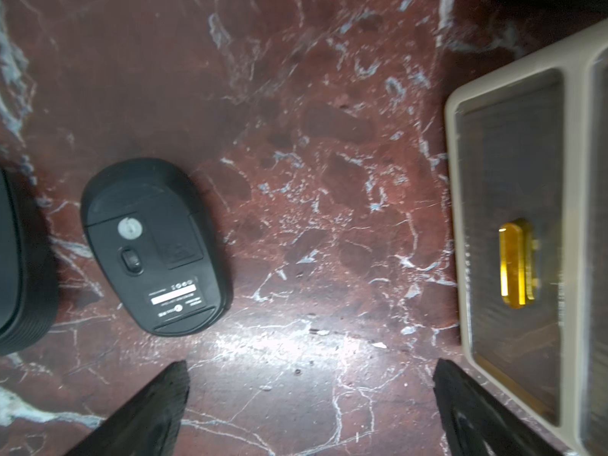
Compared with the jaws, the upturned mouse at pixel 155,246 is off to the left.
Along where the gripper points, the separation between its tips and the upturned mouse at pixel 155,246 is 52 mm.
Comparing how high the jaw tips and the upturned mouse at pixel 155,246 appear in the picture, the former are lower.
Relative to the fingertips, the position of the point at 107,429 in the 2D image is lower.
